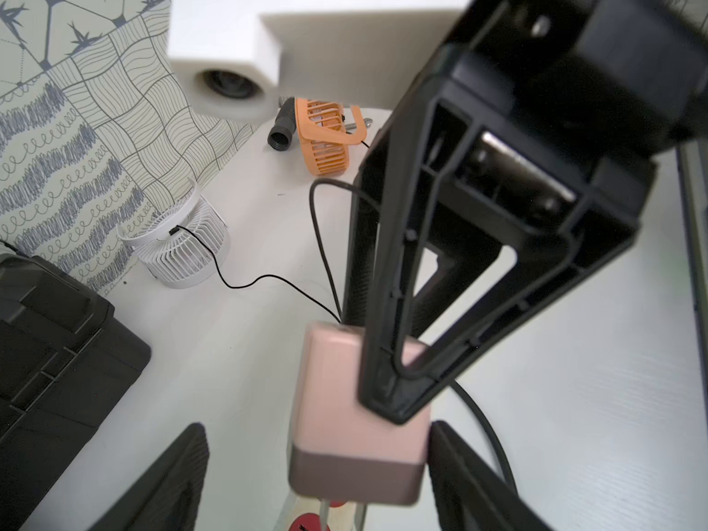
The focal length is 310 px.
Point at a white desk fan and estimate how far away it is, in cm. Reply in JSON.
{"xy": [170, 252], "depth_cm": 42.2}
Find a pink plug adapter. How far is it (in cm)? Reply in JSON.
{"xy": [358, 459], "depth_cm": 8.5}
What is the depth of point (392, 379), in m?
0.081
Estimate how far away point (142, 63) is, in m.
0.503
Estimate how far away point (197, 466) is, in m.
0.089
